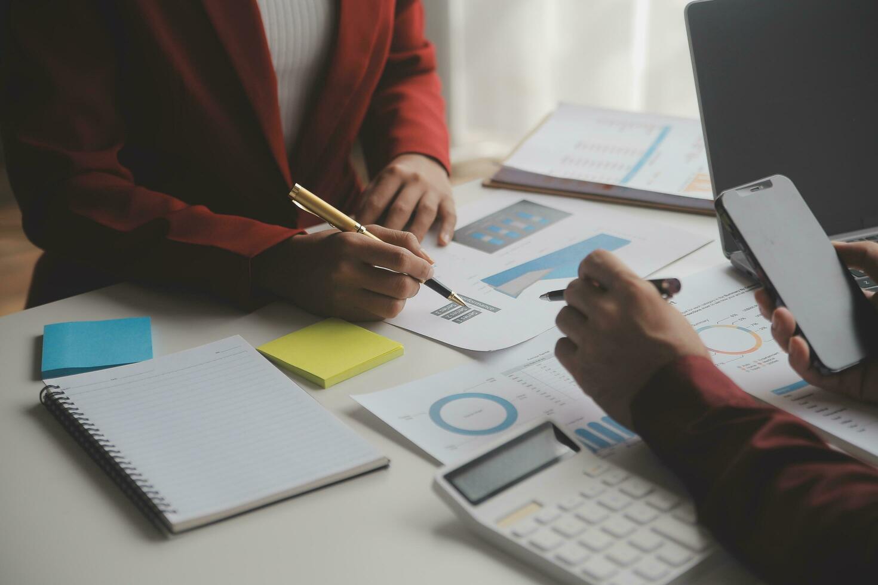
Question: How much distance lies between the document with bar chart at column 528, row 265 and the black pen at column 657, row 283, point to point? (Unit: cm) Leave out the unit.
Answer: 19.9

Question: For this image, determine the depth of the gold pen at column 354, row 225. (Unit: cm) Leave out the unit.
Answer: 85.1

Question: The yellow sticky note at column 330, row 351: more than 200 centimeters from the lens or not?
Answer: No.

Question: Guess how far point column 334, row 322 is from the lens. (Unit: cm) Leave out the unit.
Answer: 82.8

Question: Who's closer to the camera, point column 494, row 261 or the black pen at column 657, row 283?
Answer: black pen at column 657, row 283

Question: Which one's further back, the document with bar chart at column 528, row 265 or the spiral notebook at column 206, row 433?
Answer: document with bar chart

